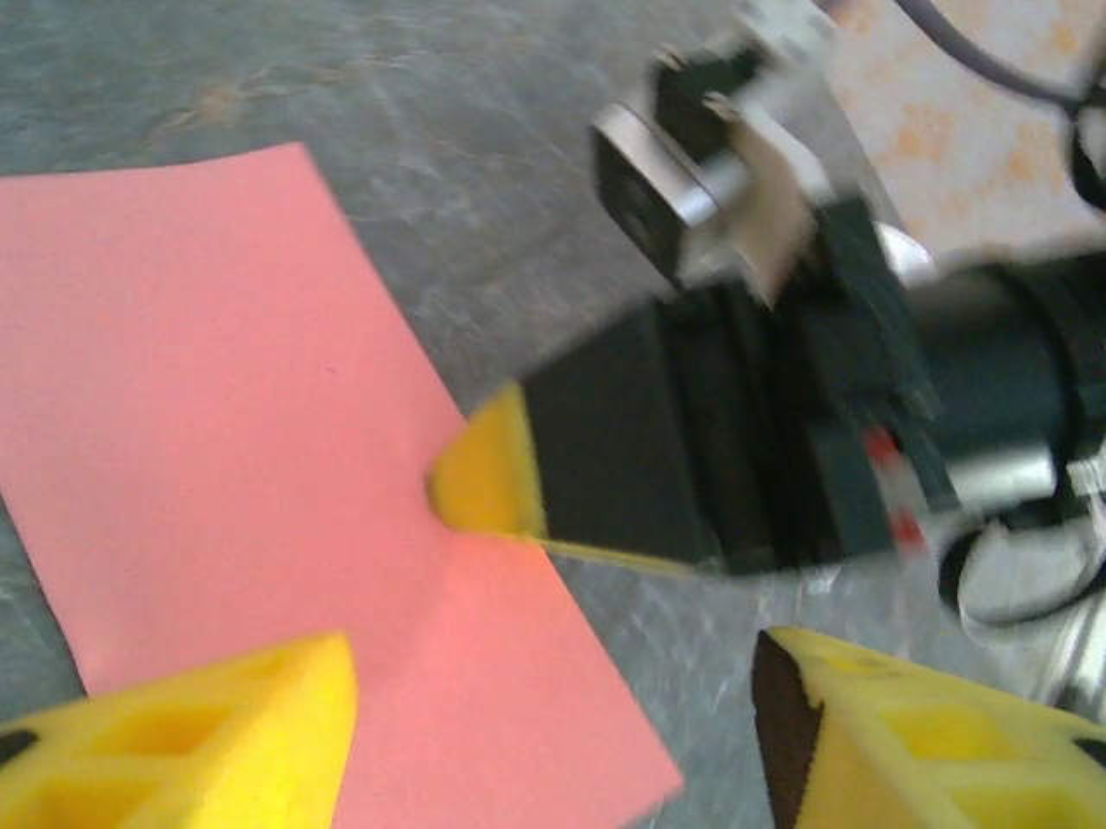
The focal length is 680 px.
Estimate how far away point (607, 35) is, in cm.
37.7
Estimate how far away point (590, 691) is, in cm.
20.6
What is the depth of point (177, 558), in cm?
15.1
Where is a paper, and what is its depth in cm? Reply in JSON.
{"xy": [228, 415], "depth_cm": 17.1}
